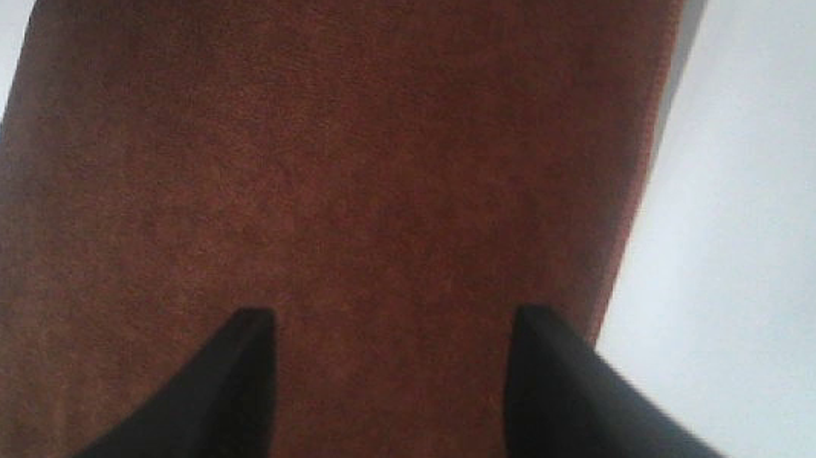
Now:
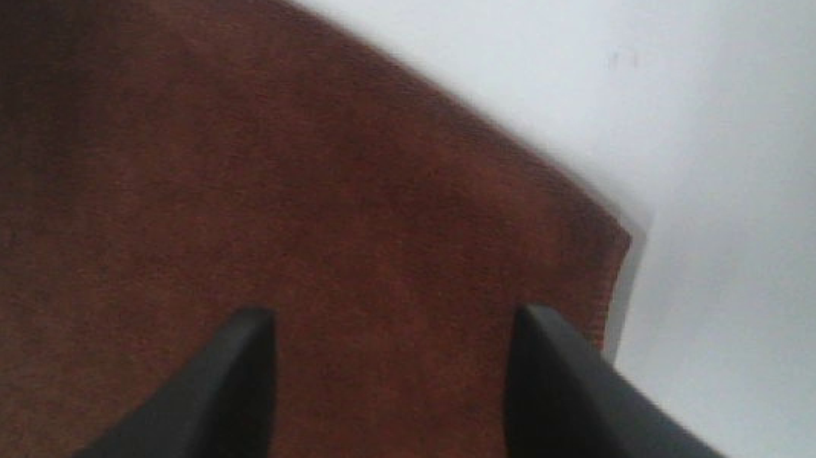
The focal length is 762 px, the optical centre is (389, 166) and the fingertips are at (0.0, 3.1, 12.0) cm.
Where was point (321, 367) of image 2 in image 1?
[441, 79]
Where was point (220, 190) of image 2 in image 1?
out of view
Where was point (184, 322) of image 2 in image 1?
[331, 47]
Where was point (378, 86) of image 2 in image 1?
out of view
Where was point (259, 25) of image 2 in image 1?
out of view
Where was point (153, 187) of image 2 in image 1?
out of view
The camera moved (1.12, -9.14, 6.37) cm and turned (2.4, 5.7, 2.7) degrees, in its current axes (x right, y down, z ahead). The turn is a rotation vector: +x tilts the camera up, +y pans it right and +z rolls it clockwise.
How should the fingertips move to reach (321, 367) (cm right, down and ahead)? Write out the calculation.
In image 1: (441, 79)
Lens distortion: small
Corrected for the turn = (441, 79) rotated by (-2.4, -5.7, -2.7) degrees = (362, 111)
Shift in y = 111 - 367 = -256 px
Pixels from centre = 111 - 166 = -55 px
Depth = (focal length * move down - pixels from centre * move ahead) / shift = (762 * (-9.14) - (-55) * 6.37) / (-256) = (-6964.68 - (-350.35)) / (-256) = -6614.33 / (-256) = 25.8 cm
Right of the camera = (x - centre x) * depth / focal length = (321 - 389) * 25.8 / 762 = -2.3 cm
Down from the camera = (y - centre y) * depth / focal length = (367 - 166) * 25.8 / 762 = 6.8 cm
From the fingertips = (right, down, depth) - fingertips = (-2.3, 6.8, 25.8) - (0.0, 3.1, 12.0) = (-2.3, 3.7, 13.8) cm
Between the fingers? no
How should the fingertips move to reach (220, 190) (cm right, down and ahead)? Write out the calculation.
In image 1: out of view, so can't triangulate
Depth: about 27.4 cm
Right of the camera = (x - centre x) * depth / focal length = (220 - 389) * 27.4 / 762 = -6.1 cm
Down from the camera = (y - centre y) * depth / focal length = (190 - 166) * 27.4 / 762 = 0.9 cm
From the fingertips = (right, down, depth) - fingertips = (-6.1, 0.9, 27.4) - (0.0, 3.1, 12.0) = (-6.1, -2.2, 15.4) cm
Between the fingers? no
